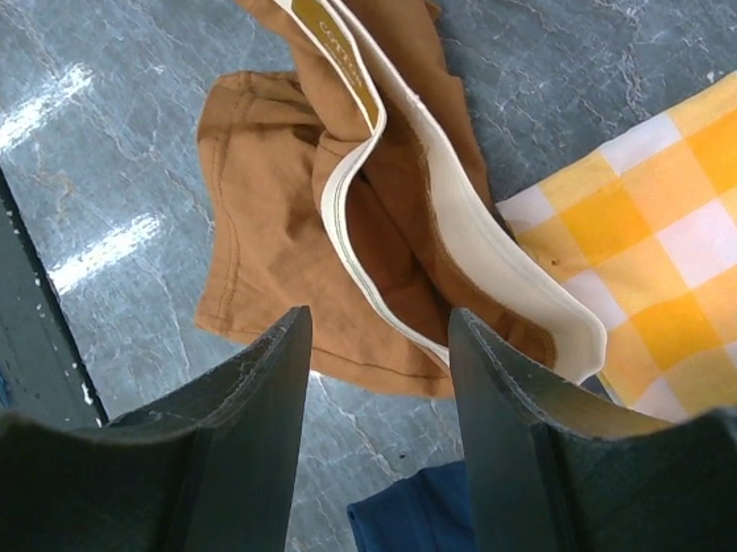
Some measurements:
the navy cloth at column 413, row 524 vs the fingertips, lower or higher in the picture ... lower
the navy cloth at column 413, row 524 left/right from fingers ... 0.5 in right
